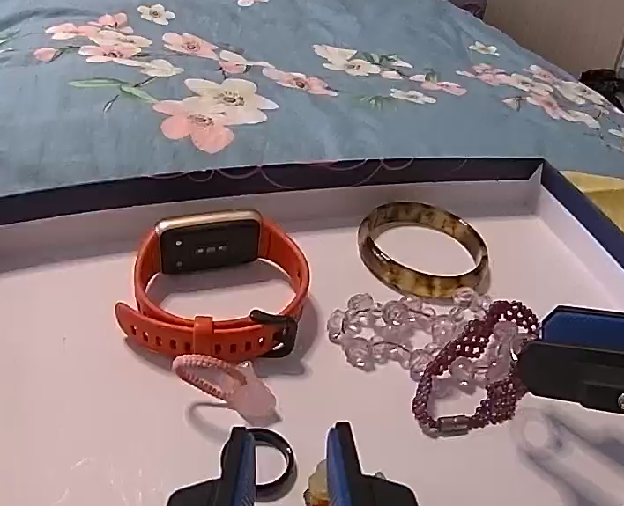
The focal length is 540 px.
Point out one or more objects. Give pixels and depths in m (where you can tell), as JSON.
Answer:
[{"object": "clear bead bracelet", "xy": [391, 326]}, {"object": "purple bead bracelet", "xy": [468, 379]}, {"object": "dark ring", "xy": [268, 453]}, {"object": "shallow white tray", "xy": [17, 424], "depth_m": 0.152}, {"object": "blue floral duvet", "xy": [150, 45]}, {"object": "amber bangle", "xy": [423, 252]}]

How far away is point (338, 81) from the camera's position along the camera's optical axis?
26.25 inches

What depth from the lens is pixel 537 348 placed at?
153mm

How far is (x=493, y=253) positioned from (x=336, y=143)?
0.25 meters

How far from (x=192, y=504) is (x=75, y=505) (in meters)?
0.07

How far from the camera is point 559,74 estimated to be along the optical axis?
0.91 metres

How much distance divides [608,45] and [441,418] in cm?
210.6

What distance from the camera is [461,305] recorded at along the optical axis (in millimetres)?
220

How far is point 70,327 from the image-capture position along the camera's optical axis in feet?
0.62

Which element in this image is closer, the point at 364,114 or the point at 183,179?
the point at 183,179

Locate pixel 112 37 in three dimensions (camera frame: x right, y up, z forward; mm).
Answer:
(-241, 271, 602)

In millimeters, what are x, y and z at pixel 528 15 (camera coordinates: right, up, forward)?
(975, 1088, 2149)

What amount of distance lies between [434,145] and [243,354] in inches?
15.41

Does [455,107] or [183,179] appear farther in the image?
[455,107]

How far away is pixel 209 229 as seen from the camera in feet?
0.68

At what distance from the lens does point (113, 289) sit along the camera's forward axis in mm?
207

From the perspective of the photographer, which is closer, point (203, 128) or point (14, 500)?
point (14, 500)

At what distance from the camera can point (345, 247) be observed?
0.25m
